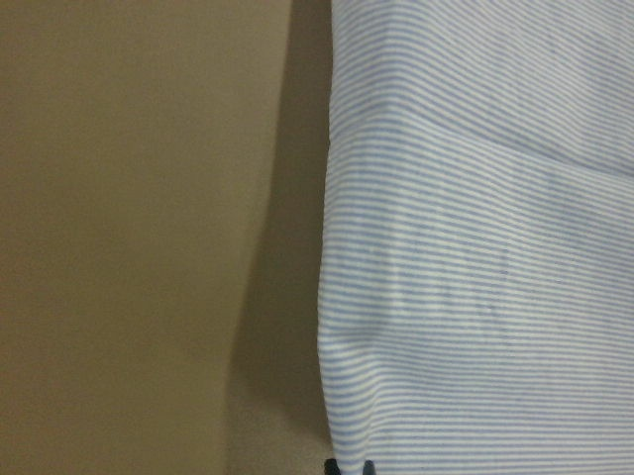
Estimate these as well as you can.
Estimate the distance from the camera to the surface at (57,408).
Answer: approx. 161 millimeters
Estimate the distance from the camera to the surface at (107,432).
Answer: approx. 165 millimeters
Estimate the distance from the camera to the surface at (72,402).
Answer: approx. 162 millimeters
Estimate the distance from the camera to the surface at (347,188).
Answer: approx. 169 millimeters
